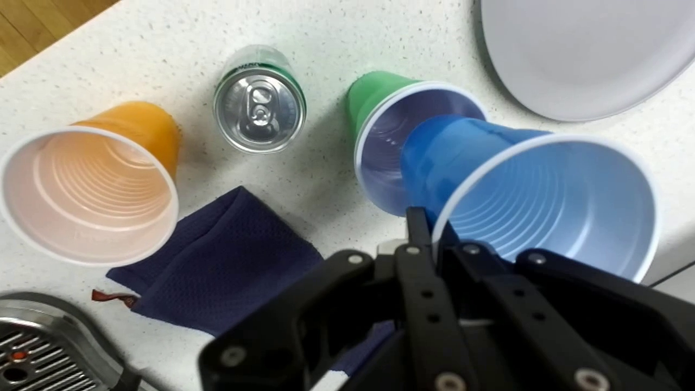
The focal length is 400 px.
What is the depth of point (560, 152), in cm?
18.2
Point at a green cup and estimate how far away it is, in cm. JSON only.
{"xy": [399, 96], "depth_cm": 22.5}
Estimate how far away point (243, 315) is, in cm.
40.8
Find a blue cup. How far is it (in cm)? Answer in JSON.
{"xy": [529, 189], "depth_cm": 20.6}
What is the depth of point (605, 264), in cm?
17.4
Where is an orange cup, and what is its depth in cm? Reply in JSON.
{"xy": [90, 199], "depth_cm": 28.0}
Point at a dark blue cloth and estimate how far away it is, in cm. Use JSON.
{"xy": [232, 257], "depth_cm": 38.3}
